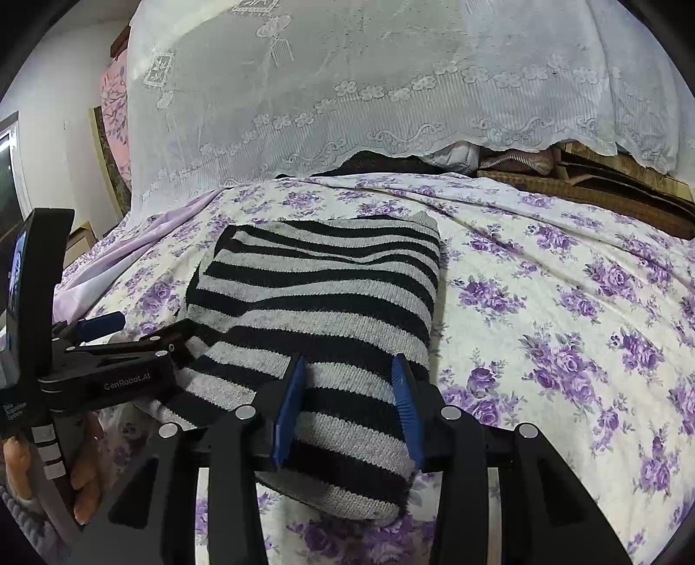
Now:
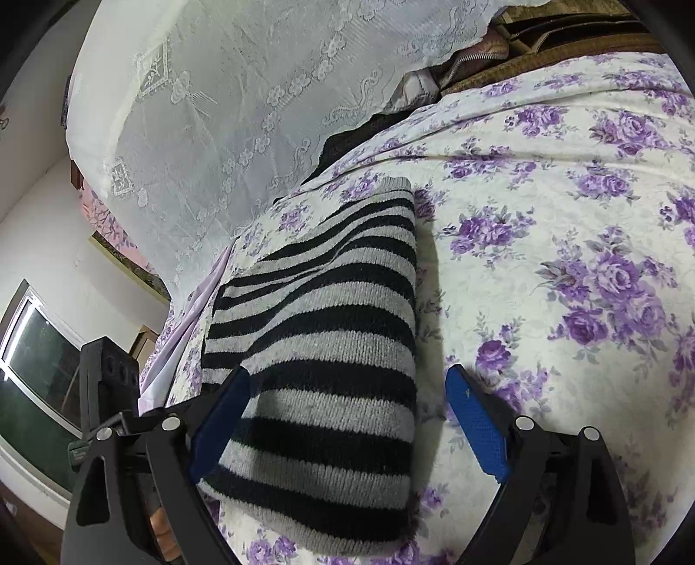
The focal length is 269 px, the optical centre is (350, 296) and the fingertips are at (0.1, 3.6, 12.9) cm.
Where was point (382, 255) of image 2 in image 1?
[421, 276]
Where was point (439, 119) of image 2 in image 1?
[477, 196]
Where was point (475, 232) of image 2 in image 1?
[479, 294]
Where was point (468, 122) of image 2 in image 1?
[498, 211]
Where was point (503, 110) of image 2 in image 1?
[530, 218]
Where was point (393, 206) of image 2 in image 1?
[429, 241]
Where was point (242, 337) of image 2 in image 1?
[249, 287]
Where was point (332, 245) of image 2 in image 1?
[364, 244]
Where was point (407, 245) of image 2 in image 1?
[436, 280]
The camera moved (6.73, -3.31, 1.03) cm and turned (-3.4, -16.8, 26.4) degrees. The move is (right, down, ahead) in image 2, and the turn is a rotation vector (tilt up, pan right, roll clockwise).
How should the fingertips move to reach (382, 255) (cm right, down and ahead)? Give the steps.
Match in image 1: (421, 276)
Lens distortion: small
With the camera's turn undone = (421, 276) rotated by (3.4, 16.8, -26.4) degrees = (490, 204)
Disparity in x = 490 - 382 = 108 px
Pixels from centre = 490 - 350 = 140 px
Depth = (focal length * move right - pixels from centre * move ahead) / disparity = (269 * 6.73 - 140 * 1.03) / 108 = (1810.37 - 144.2) / 108 = 1666.17 / 108 = 15.4 cm
Right of the camera = (x - centre x) * depth / focal length = (382 - 350) * 15.4 / 269 = 1.8 cm
Down from the camera = (y - centre y) * depth / focal length = (255 - 296) * 15.4 / 269 = -2.3 cm
Offset = (right, down, depth) - fingertips = (1.8, -2.3, 15.4) - (0.1, 3.6, 12.9) = (1.7, -5.9, 2.5) cm
Between the fingers? no
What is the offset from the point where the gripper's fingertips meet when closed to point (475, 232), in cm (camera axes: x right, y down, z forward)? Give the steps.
Match in image 1: (479, 294)
Lens distortion: significant, but it mostly cancels in the depth
With the camera's turn undone = (479, 294) rotated by (3.4, 16.8, -26.4) degrees = (571, 186)
Disparity in x = 571 - 475 = 96 px
Pixels from centre = 571 - 350 = 221 px
Depth = (focal length * move right - pixels from centre * move ahead) / disparity = (269 * 6.73 - 221 * 1.03) / 96 = (1810.37 - 227.63) / 96 = 1582.74 / 96 = 16.5 cm
Right of the camera: about 8.5 cm
Down from the camera: about -4.4 cm
Offset = (right, down, depth) - fingertips = (8.5, -4.4, 16.5) - (0.1, 3.6, 12.9) = (8.4, -8.0, 3.6) cm
Between the fingers? no
